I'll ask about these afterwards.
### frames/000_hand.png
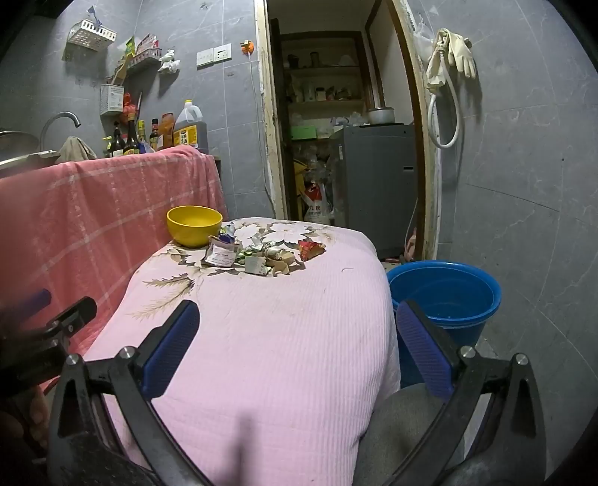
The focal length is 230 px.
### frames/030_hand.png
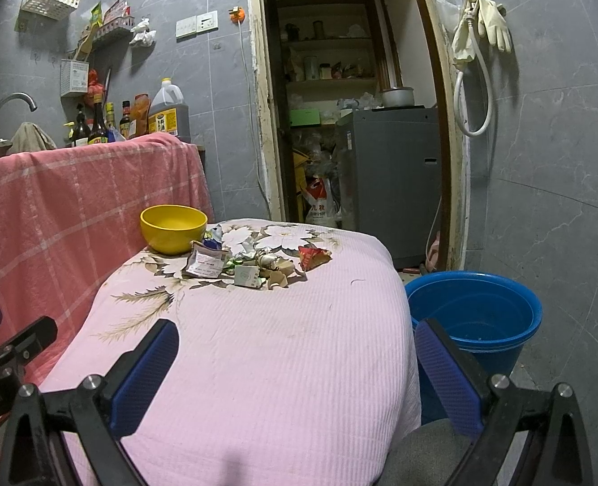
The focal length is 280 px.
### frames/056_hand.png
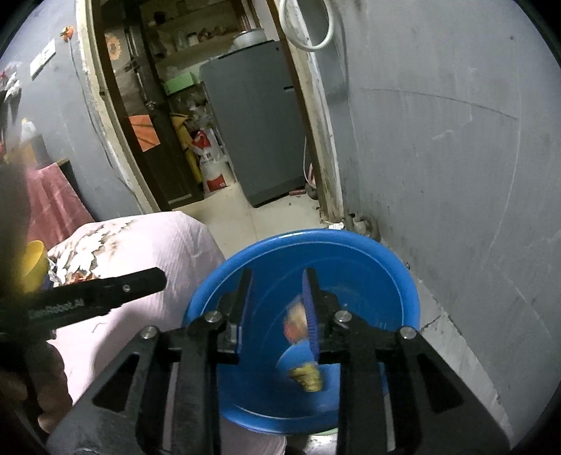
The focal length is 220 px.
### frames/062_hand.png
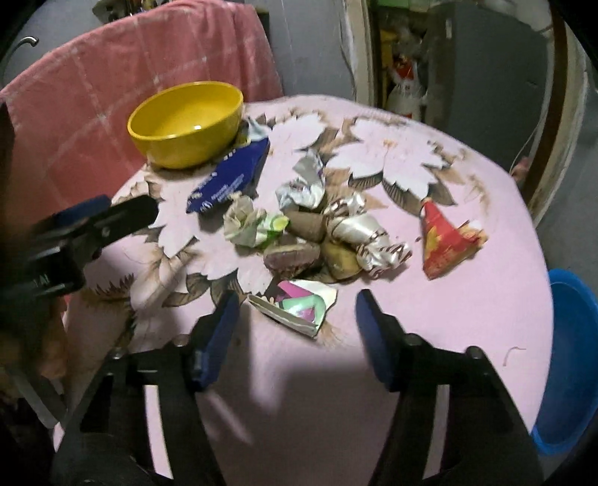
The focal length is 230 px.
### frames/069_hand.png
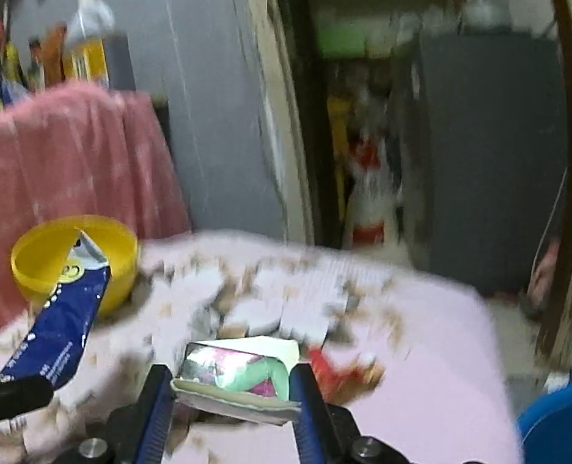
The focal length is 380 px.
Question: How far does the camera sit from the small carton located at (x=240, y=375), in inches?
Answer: 4.6 inches.

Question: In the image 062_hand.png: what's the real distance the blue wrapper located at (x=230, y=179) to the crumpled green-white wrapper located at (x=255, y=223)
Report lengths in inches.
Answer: 2.5 inches.

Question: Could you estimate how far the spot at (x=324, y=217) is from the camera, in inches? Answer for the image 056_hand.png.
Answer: 39.7 inches.

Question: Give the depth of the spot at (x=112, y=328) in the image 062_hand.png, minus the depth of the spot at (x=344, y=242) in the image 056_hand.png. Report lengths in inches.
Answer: -6.6 inches.

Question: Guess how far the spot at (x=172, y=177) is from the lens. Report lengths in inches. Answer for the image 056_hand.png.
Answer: 57.0 inches.

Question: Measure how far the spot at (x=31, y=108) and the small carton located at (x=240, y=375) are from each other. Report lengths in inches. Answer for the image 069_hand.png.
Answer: 18.4 inches.

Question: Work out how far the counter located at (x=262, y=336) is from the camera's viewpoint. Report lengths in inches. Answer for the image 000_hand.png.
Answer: 9.2 inches.

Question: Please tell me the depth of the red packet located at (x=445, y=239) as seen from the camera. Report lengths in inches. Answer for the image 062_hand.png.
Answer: 4.6 inches.

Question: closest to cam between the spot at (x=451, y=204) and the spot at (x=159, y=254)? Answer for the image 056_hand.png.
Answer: The spot at (x=159, y=254).

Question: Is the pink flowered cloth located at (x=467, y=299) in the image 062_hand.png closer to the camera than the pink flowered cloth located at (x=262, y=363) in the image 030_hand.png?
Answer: Yes.

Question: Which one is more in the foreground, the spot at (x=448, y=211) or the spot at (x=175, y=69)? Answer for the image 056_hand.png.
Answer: The spot at (x=448, y=211).

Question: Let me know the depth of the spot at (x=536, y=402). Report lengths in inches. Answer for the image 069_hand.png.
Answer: 11.1 inches.

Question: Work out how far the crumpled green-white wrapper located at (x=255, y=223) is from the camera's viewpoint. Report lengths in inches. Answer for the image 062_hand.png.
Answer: 5.9 inches.

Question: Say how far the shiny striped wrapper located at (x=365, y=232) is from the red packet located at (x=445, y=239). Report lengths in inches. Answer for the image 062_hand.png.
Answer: 2.0 inches.

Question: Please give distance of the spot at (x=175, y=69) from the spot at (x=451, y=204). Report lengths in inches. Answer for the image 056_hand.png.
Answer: 82.4 inches.

